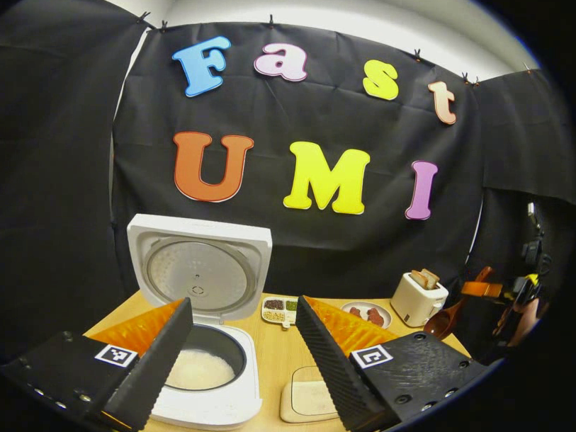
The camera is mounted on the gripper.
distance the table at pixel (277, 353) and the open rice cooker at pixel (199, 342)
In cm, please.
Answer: Close to 20.7 centimeters.
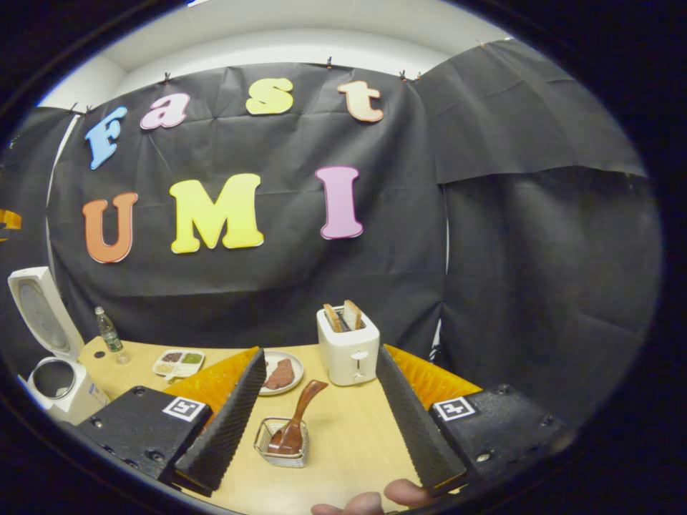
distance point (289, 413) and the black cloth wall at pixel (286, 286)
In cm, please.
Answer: Close to 51.0 centimeters.
